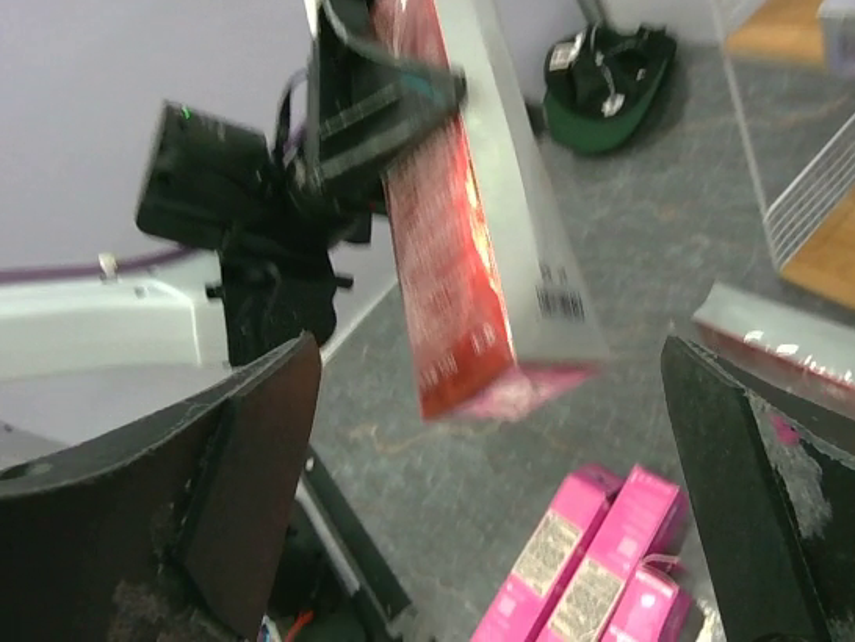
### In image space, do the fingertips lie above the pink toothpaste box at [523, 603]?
yes

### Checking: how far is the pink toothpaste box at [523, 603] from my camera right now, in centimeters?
43.6 centimetres

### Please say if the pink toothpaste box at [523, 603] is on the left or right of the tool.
right

